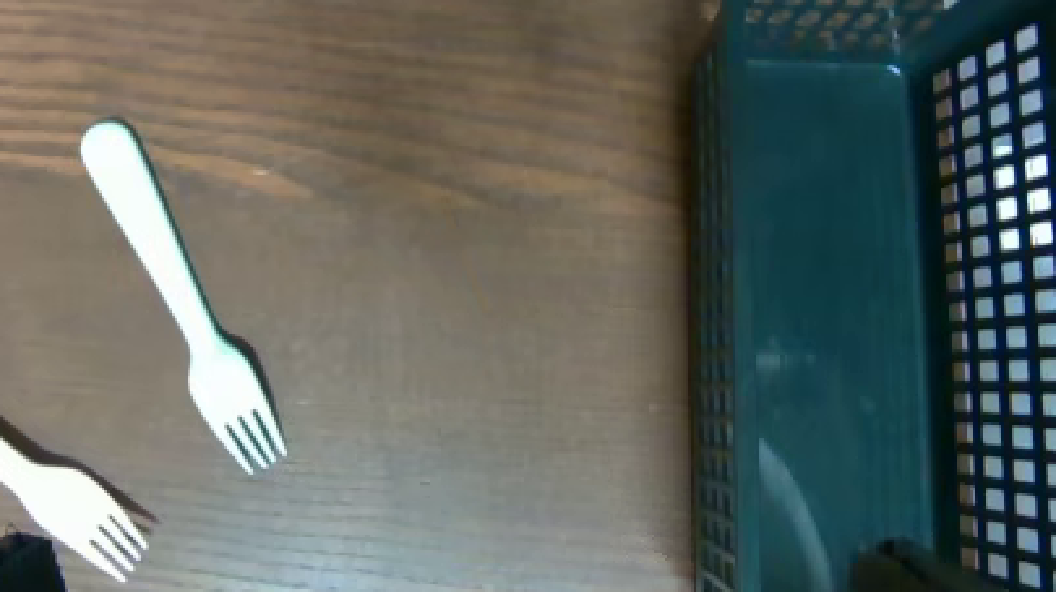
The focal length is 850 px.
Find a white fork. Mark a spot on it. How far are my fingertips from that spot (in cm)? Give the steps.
Where the fingertips would meet: pixel (439, 582), depth ≈ 9.5 cm
White fork: pixel (222, 382), depth ≈ 34.5 cm
Ahead = object depth - fingertip depth = 34.5 - 9.5 = 25.0 cm
Right of the fingertips ≈ -9.1 cm
Down from the fingertips ≈ 0.7 cm
Total distance = √(ahead² + right² + down²) = √(25.0² + (-9.1)² + 0.7²) = 26.6 cm
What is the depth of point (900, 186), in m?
0.37
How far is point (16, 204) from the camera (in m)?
0.36
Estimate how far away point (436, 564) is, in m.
0.35
